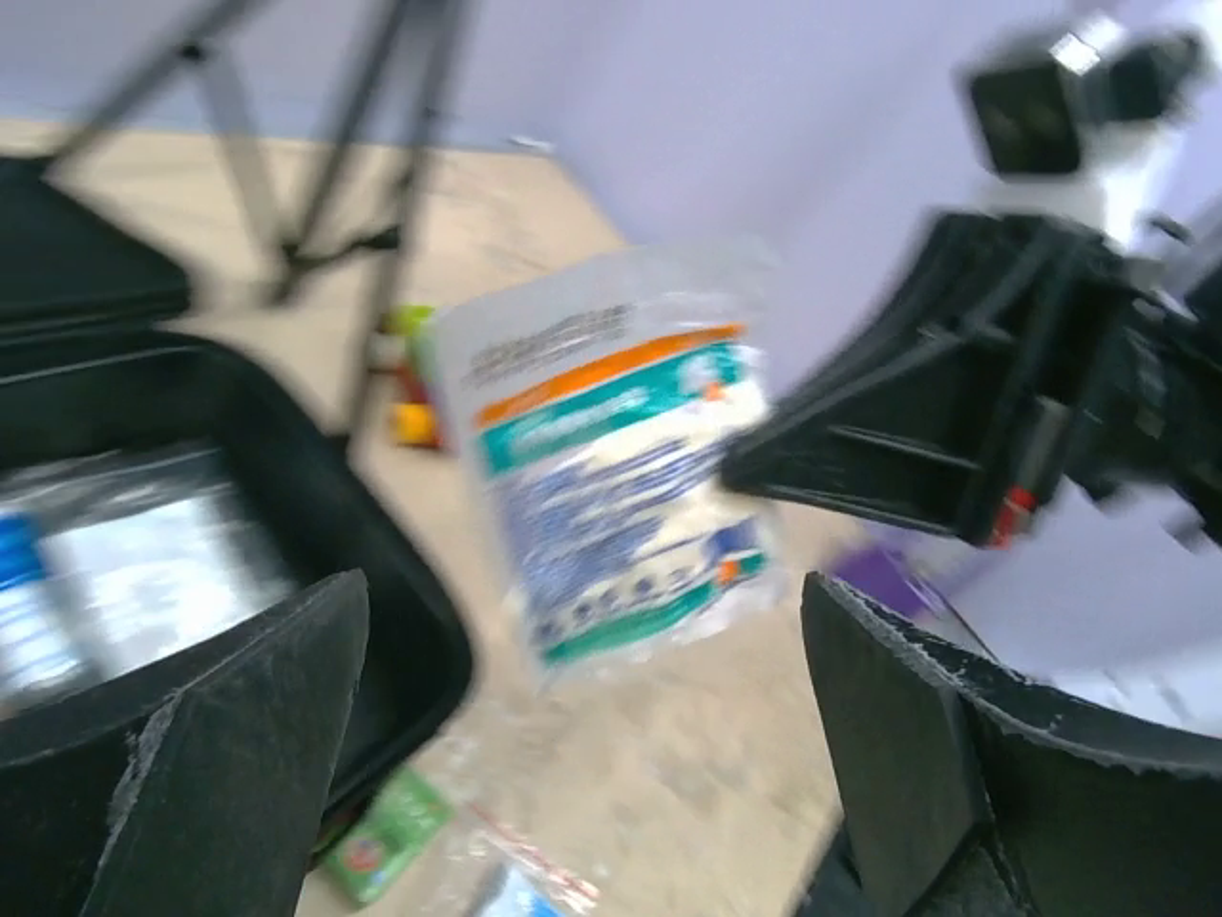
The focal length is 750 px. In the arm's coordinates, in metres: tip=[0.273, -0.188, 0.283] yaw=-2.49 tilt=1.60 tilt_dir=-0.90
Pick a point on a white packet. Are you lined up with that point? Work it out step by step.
White packet: at (600, 381)
Where the gripper would land, going straight down: (250, 894)
Offset right in the image ≈ 0.006 m
Offset up in the image ≈ 0.074 m
Image right, in the arm's axes = (cos(yaw), sin(yaw)) = (cos(-2.49), sin(-2.49)) = (-0.795, -0.606)
Image up, in the arm's axes = (-sin(yaw), cos(yaw)) = (0.606, -0.795)
Move = offset right × image right + offset up × image up = 0.006 × (-0.795, -0.606) + 0.074 × (0.606, -0.795) = (0.040, -0.062) m
New position = tip + move = (0.273, -0.188) + (0.040, -0.062) = (0.313, -0.250) m
Distance to move = √(0.040² + (-0.062)²) = 0.074 m
Lined up (within 0.02 m)? 0.074 ≥ 0.02, so no
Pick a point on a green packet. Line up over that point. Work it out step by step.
Green packet: at (409, 810)
Where the gripper would land, going straight down: (250, 894)
Offset right in the image ≈ 0.058 m
Offset up in the image ≈ 0.041 m
Image right, in the arm's axes = (cos(yaw), sin(yaw)) = (cos(-2.49), sin(-2.49)) = (-0.795, -0.606)
Image up, in the arm's axes = (-sin(yaw), cos(yaw)) = (0.606, -0.795)
Move = offset right × image right + offset up × image up = 0.058 × (-0.795, -0.606) + 0.041 × (0.606, -0.795) = (-0.021, -0.068) m
New position = tip + move = (0.273, -0.188) + (-0.021, -0.068) = (0.252, -0.256) m
Distance to move = √((-0.021)² + (-0.068)²) = 0.071 m
Lined up already (within 0.02 m)? 0.071 ≥ 0.02, so no
